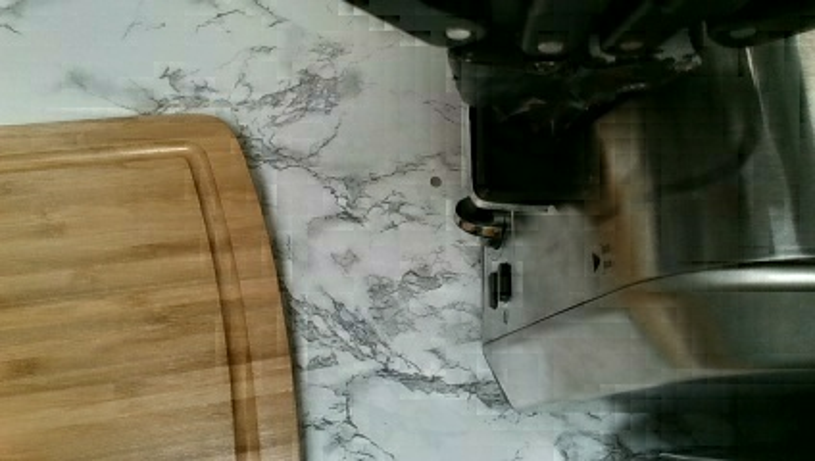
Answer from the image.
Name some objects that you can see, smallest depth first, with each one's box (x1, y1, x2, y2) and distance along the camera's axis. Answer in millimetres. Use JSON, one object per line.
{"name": "stainless steel toaster", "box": [471, 35, 815, 407], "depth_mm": 139}
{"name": "wooden cutting board", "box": [0, 115, 298, 461], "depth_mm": 257}

